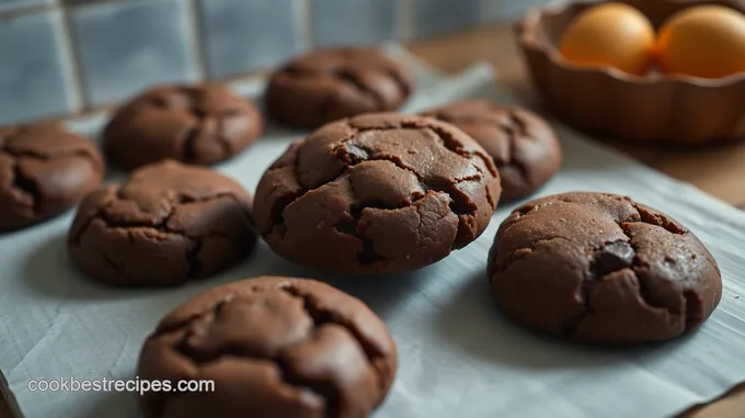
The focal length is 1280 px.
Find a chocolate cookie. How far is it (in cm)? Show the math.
Position in the image: (377, 194)
Edges: (254, 212), (497, 179)
Size in the image = sqrt((497 - 254)**2 + (212 - 179)**2) = 245 px
True size ~ 7.3 cm
Depth = focal length * true size / size in the image = 1280 * 7.3 / 245 = 38.1 cm
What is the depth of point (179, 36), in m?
0.516
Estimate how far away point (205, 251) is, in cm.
39.8
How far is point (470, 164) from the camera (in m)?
0.389
